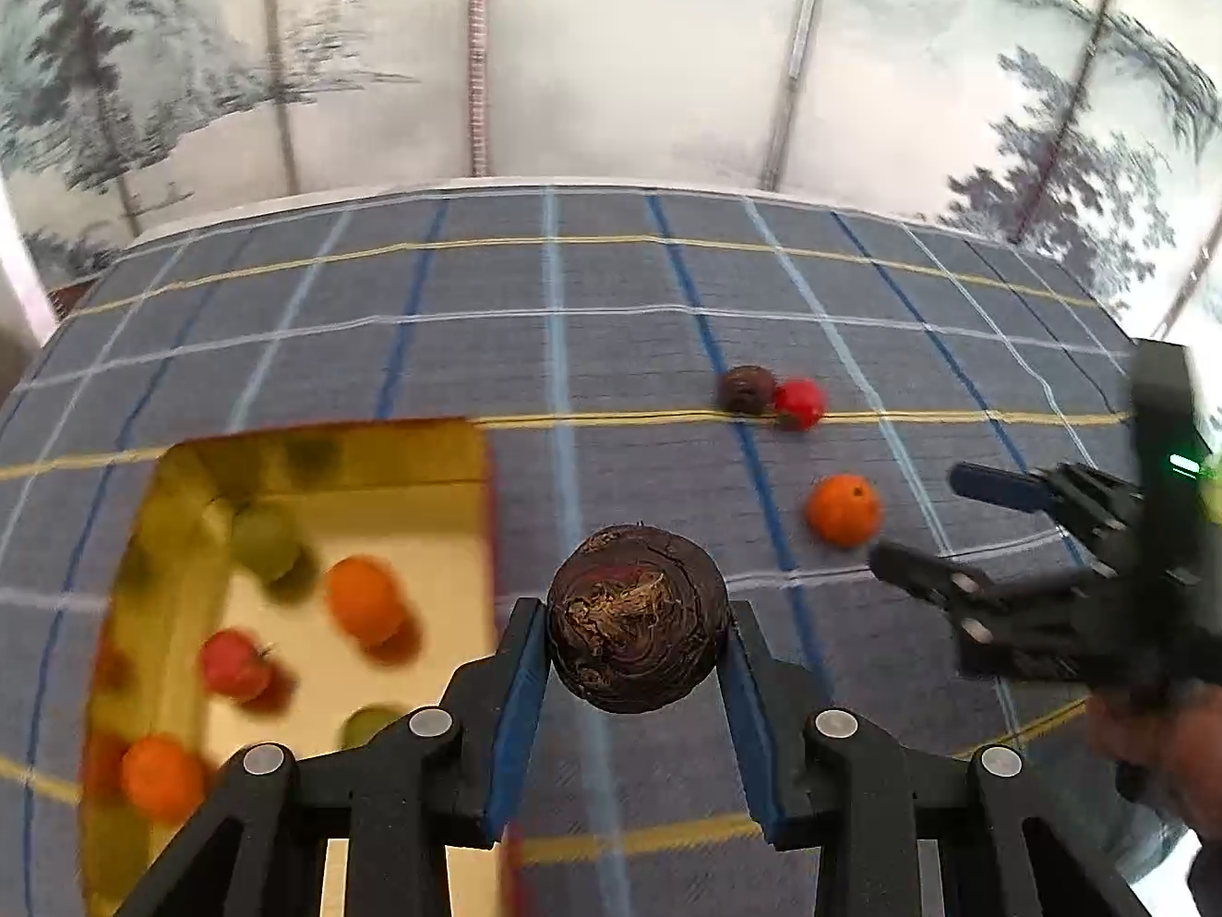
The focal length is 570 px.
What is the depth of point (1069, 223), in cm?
75.6
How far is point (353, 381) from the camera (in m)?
0.323
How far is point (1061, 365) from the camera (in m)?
0.439
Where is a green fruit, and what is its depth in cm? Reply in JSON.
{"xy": [266, 536], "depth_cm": 21.9}
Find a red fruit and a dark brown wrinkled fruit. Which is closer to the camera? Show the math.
Red fruit: pixel (235, 669), depth ≈ 18.0 cm
Dark brown wrinkled fruit: pixel (635, 607), depth ≈ 10.5 cm
Comparison: 10.5 < 18.0
Answer: dark brown wrinkled fruit
